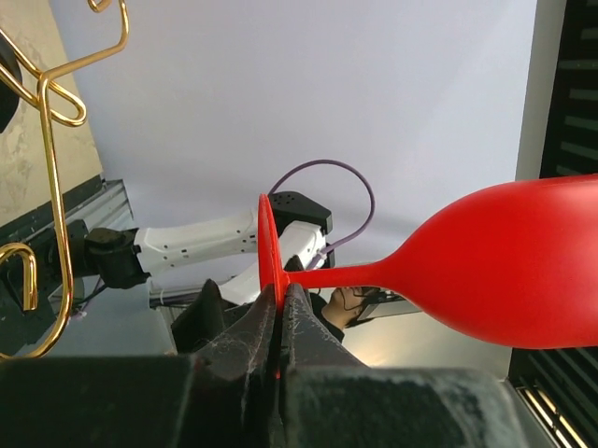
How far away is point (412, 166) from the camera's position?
80.9cm

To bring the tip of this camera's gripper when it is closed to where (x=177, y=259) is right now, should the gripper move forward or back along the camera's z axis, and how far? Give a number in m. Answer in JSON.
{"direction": "forward", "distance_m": 0.405}

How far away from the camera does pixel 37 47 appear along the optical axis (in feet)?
1.97

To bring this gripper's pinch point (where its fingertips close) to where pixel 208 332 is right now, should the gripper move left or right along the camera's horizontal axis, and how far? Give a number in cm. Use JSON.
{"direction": "left", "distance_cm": 5.5}

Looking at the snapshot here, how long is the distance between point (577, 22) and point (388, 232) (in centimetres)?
179.4

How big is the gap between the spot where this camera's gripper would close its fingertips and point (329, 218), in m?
0.38

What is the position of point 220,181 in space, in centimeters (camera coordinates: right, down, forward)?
(-19.0, -10.4, 82.5)

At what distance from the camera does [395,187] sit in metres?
0.83

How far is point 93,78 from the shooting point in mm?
730

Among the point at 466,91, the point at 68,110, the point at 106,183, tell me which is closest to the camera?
the point at 68,110

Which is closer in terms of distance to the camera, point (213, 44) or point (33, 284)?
point (33, 284)

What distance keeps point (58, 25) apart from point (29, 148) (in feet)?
0.99

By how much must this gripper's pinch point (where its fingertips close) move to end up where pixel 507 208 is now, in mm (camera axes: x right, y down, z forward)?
(94, -33, 4)

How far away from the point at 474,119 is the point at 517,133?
0.343ft

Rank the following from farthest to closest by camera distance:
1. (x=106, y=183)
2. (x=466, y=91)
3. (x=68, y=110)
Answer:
(x=106, y=183), (x=466, y=91), (x=68, y=110)

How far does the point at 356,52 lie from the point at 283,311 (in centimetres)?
72.1

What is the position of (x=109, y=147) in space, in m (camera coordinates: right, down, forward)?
(-0.424, -0.173, 0.788)

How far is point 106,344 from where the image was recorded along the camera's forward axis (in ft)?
2.26

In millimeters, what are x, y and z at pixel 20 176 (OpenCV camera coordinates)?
(-416, -74, 526)

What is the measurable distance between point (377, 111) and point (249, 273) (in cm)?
49.4

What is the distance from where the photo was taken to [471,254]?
5.91 inches

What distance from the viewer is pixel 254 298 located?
40.1 centimetres

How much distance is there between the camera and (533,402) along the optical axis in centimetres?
207.1

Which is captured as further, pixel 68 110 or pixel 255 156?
pixel 255 156

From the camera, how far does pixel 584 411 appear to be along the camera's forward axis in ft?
5.89

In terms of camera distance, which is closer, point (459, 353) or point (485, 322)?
point (485, 322)

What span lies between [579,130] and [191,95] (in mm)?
2003
